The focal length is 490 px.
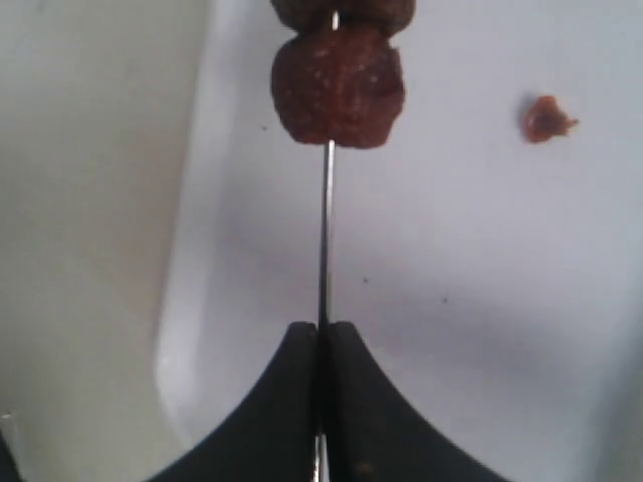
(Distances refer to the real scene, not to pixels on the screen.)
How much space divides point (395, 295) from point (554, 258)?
47 mm

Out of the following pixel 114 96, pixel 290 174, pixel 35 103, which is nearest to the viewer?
pixel 290 174

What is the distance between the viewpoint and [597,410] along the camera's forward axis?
0.115 meters

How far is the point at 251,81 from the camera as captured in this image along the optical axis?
19.6cm

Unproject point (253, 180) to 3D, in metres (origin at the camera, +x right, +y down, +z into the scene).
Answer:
(-0.026, -0.016, 0.195)

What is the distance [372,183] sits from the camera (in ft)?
0.516

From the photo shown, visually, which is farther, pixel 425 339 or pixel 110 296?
pixel 110 296

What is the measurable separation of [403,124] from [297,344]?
7.9cm

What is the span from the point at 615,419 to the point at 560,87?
0.078 metres

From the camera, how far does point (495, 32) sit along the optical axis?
0.131m

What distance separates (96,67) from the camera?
291 mm

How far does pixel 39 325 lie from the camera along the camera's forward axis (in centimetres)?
34.8

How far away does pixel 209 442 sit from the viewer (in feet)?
0.228

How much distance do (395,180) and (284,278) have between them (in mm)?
59

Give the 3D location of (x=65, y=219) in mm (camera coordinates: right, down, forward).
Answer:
(-163, -1, 320)

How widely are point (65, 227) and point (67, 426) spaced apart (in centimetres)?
12.6

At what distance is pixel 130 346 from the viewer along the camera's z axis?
0.859 feet

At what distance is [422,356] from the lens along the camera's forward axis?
146mm

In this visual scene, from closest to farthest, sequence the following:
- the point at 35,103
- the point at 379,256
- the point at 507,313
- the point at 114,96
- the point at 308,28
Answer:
the point at 308,28, the point at 507,313, the point at 379,256, the point at 114,96, the point at 35,103

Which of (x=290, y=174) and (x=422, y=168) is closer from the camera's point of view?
(x=422, y=168)

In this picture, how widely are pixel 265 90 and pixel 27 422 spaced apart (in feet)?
1.065

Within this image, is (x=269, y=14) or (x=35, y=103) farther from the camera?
(x=35, y=103)

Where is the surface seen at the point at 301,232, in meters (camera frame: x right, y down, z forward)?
(-0.007, 0.004, 0.178)
